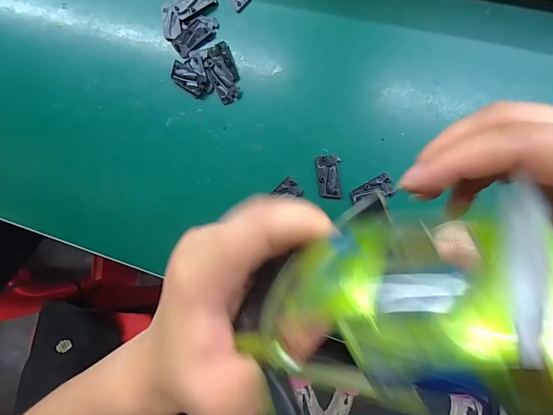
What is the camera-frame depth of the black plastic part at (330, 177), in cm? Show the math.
Edge pixels: (327, 154), (329, 198)
Actual size parallel to the image plane ≈ 3.5 cm
Size in the image = √((329 - 327)² + (198 - 154)²) = 44 px
Focal length ≈ 330 px
Depth = focal length · actual size / size in the image = 330 · 3.5 / 44 = 26.2 cm
